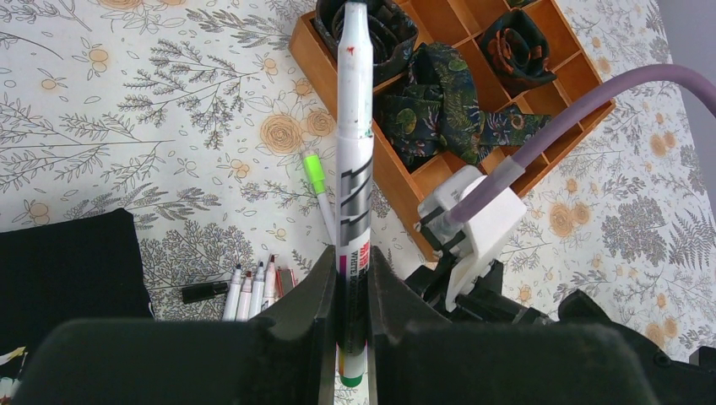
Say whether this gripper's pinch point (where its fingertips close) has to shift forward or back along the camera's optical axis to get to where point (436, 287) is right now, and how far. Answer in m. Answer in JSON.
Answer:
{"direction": "forward", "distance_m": 0.082}

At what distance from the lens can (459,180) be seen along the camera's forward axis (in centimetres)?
20.7

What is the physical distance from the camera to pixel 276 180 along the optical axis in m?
0.330

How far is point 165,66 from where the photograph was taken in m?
0.311

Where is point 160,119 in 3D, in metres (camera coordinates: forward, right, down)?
(0.301, -0.166, -0.072)

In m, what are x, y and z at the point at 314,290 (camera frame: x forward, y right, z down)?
(0.094, -0.012, 0.022)

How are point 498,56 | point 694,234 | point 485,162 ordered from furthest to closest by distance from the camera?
point 694,234, point 485,162, point 498,56

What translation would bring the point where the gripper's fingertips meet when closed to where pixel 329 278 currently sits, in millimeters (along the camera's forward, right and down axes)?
(-46, -6, 1)

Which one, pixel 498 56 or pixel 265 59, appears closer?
pixel 265 59

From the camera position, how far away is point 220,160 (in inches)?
12.38

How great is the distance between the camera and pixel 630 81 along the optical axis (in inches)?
5.69

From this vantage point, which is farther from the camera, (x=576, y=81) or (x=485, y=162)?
(x=576, y=81)

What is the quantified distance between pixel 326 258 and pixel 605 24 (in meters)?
0.706

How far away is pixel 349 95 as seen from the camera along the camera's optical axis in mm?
84

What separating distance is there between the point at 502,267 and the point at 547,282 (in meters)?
0.231

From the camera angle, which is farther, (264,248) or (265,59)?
(265,59)

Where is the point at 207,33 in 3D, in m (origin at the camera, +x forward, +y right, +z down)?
(0.331, -0.140, -0.158)

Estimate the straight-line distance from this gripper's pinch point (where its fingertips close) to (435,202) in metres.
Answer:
0.069

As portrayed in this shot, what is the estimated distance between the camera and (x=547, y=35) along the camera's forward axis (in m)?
0.482

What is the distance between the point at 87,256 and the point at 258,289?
0.121m

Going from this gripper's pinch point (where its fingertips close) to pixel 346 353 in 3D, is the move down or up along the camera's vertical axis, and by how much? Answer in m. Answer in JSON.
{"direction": "down", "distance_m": 0.026}

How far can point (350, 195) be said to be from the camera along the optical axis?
9.5 centimetres

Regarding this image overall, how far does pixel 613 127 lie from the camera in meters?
0.549

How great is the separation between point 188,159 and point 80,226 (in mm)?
91

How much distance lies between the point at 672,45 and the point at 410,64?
2.129ft

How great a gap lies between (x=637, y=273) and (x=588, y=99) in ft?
1.602

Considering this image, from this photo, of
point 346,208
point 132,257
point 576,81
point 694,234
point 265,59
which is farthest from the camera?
point 694,234
